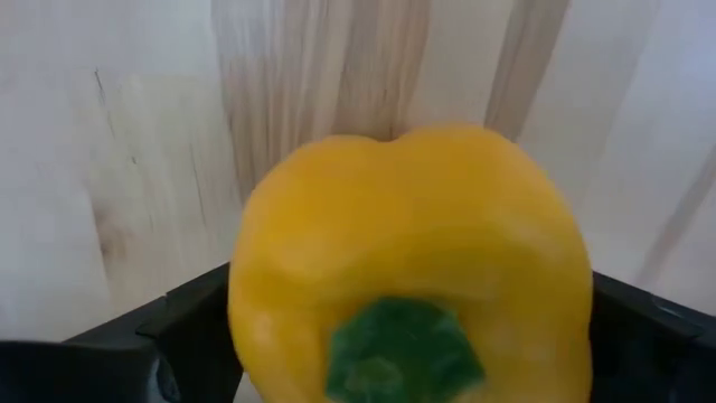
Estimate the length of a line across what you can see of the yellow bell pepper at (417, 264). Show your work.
True size ≈ 7.6 cm
Edges: (231, 264), (589, 264)
Size in pixels = 589 - 231 = 358 px
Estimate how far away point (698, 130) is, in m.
0.12
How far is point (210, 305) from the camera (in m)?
0.07
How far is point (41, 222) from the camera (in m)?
0.13
